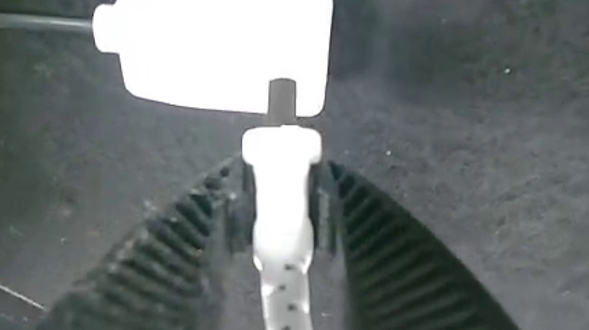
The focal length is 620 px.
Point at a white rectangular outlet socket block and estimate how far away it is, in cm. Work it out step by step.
Pixel: (204, 39)
Endpoints: (94, 30), (327, 48)
Size in the image = sqrt((327 - 94)^2 + (48 - 30)^2) = 234 px
Real size: about 5.0 cm
Depth = focal length * real size / size in the image = 620 * 5.0 / 234 = 13.2 cm
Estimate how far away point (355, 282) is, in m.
0.10
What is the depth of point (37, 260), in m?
0.23
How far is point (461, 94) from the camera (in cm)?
16.7
